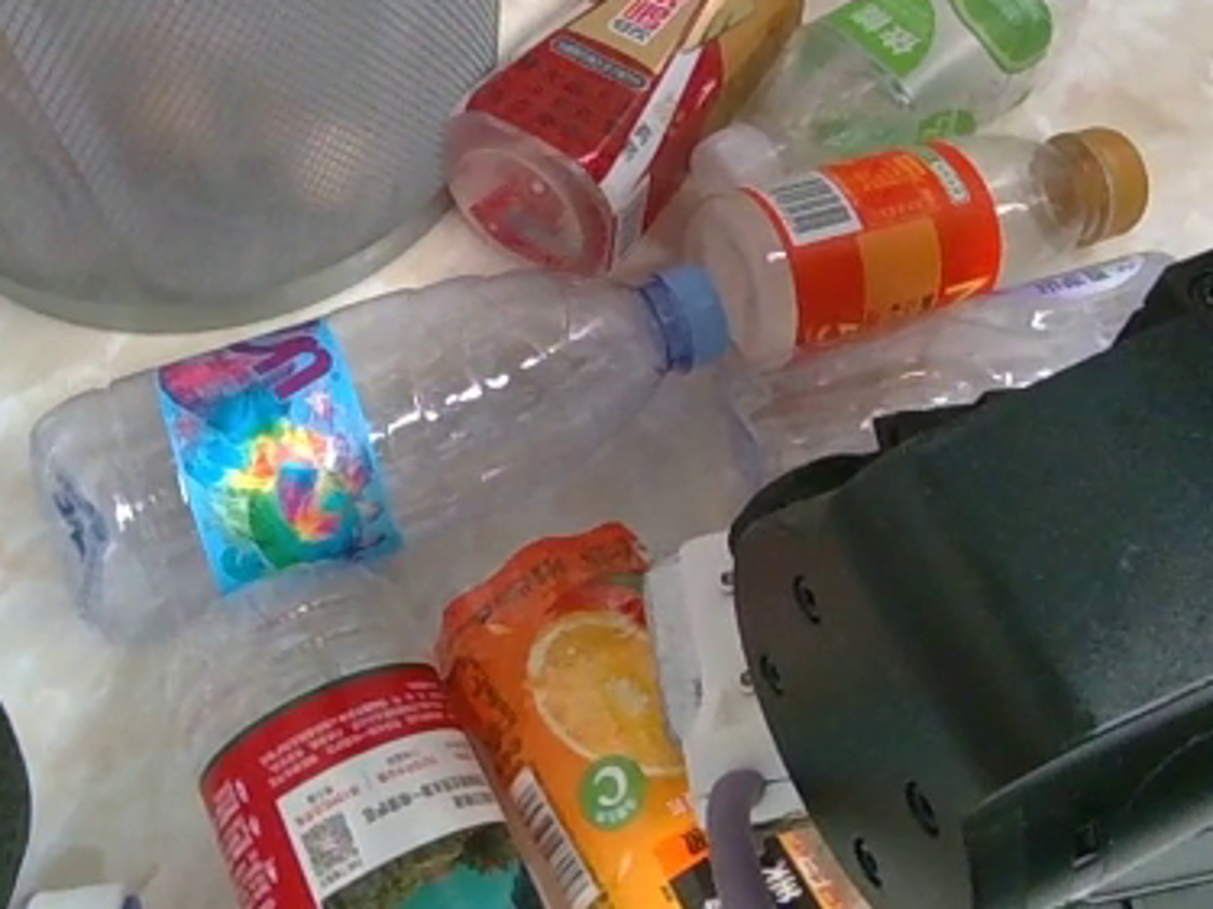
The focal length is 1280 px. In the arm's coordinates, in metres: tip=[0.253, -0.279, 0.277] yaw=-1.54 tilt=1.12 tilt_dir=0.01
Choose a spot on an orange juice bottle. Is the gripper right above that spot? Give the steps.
Orange juice bottle: pixel (583, 774)
Going straight down, the gripper lands: below the picture
Gap right in the picture ≈ -0.004 m
Gap up in the picture ≈ 0.061 m
Picture right, in the arm's axes = (cos(yaw), sin(yaw)) = (cos(-1.54), sin(-1.54)) = (0.031, -1.000)
Picture up, in the arm's axes = (-sin(yaw), cos(yaw)) = (1.000, 0.031)
Move = gap right × picture right + gap up × picture up = -0.004 × (0.031, -1.000) + 0.061 × (1.000, 0.031) = (0.061, 0.006) m
Target = tip + move = (0.253, -0.279) + (0.061, 0.006) = (0.314, -0.273) m
Distance to move = √(0.061² + 0.006²) = 0.061 m
Lined up (within 0.02 m)? 0.061 ≥ 0.02, so no
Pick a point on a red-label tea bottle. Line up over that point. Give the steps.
Red-label tea bottle: pixel (616, 95)
Going straight down, the gripper lands: below the picture
Gap right in the picture ≈ -0.003 m
Gap up in the picture ≈ 0.269 m
Picture right, in the arm's axes = (cos(yaw), sin(yaw)) = (cos(-1.54), sin(-1.54)) = (0.031, -1.000)
Picture up, in the arm's axes = (-sin(yaw), cos(yaw)) = (1.000, 0.031)
Move = gap right × picture right + gap up × picture up = -0.003 × (0.031, -1.000) + 0.269 × (1.000, 0.031) = (0.269, 0.011) m
Target = tip + move = (0.253, -0.279) + (0.269, 0.011) = (0.522, -0.268) m
Distance to move = √(0.269² + 0.011²) = 0.269 m
Lined up already (within 0.02 m)? 0.269 ≥ 0.02, so no
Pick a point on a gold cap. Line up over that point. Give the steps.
Gold cap: pixel (1107, 182)
Going straight down, the gripper lands: below the picture
Gap right in the picture ≈ 0.165 m
Gap up in the picture ≈ 0.266 m
Picture right, in the arm's axes = (cos(yaw), sin(yaw)) = (cos(-1.54), sin(-1.54)) = (0.031, -1.000)
Picture up, in the arm's axes = (-sin(yaw), cos(yaw)) = (1.000, 0.031)
Move = gap right × picture right + gap up × picture up = 0.165 × (0.031, -1.000) + 0.266 × (1.000, 0.031) = (0.271, -0.157) m
Target = tip + move = (0.253, -0.279) + (0.271, -0.157) = (0.524, -0.436) m
Distance to move = √(0.271² + (-0.157)²) = 0.313 m
Lined up already (within 0.02 m)? 0.313 ≥ 0.02, so no
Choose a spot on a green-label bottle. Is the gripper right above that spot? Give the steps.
Green-label bottle: pixel (923, 30)
Going straight down, the gripper lands: below the picture
Gap right in the picture ≈ 0.104 m
Gap up in the picture ≈ 0.317 m
Picture right, in the arm's axes = (cos(yaw), sin(yaw)) = (cos(-1.54), sin(-1.54)) = (0.031, -1.000)
Picture up, in the arm's axes = (-sin(yaw), cos(yaw)) = (1.000, 0.031)
Move = gap right × picture right + gap up × picture up = 0.104 × (0.031, -1.000) + 0.317 × (1.000, 0.031) = (0.320, -0.094) m
Target = tip + move = (0.253, -0.279) + (0.320, -0.094) = (0.573, -0.373) m
Distance to move = √(0.320² + (-0.094)²) = 0.334 m
Lined up (within 0.02 m)? 0.334 ≥ 0.02, so no
